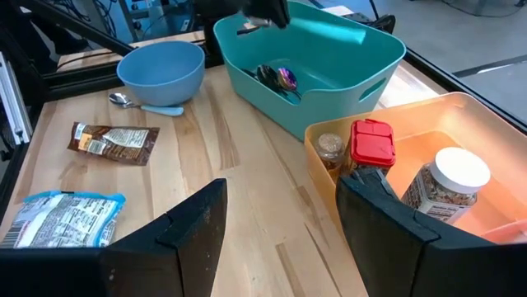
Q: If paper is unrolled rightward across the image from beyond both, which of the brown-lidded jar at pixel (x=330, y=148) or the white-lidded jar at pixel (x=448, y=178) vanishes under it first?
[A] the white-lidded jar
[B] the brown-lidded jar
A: [B] the brown-lidded jar
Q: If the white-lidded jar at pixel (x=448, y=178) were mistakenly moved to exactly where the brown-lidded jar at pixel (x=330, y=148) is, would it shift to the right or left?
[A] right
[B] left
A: [B] left
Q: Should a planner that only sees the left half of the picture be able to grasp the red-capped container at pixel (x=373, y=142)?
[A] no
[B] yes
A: [A] no
